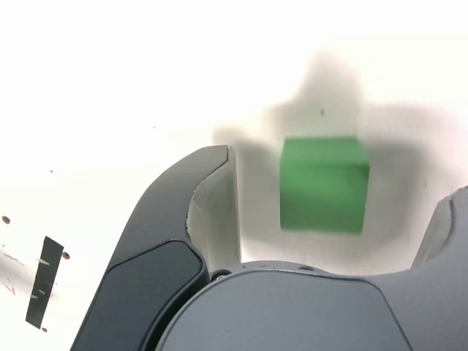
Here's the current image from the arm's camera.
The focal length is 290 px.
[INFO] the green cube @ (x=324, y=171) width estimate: 3.8 centimeters.
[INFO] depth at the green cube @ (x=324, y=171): 12.5 centimeters.
